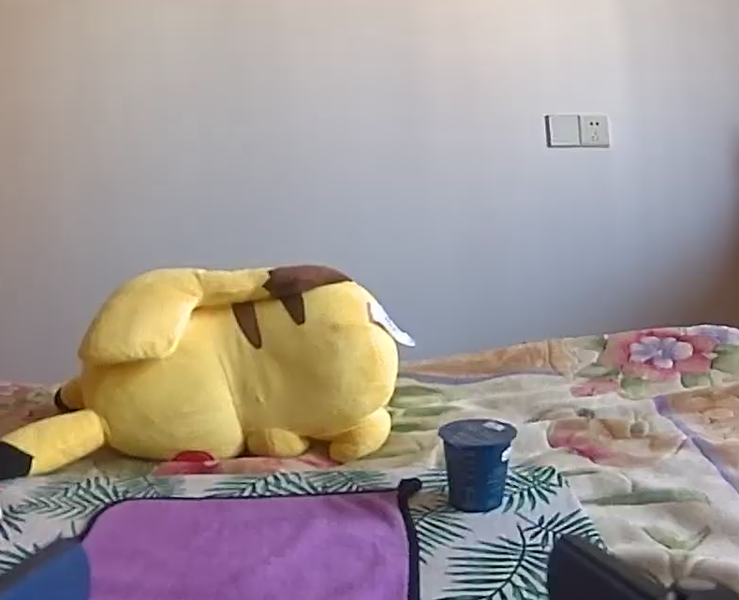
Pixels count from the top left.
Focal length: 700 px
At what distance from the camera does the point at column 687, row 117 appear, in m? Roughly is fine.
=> ~1.66 meters.
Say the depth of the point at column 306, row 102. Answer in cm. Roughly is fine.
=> ~170 centimeters.
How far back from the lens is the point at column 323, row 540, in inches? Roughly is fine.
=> ~20 inches.
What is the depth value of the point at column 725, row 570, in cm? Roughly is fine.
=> ~45 centimeters.
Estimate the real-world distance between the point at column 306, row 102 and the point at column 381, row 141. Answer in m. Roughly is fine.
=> ~0.21 meters.
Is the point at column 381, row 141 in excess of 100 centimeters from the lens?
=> Yep.
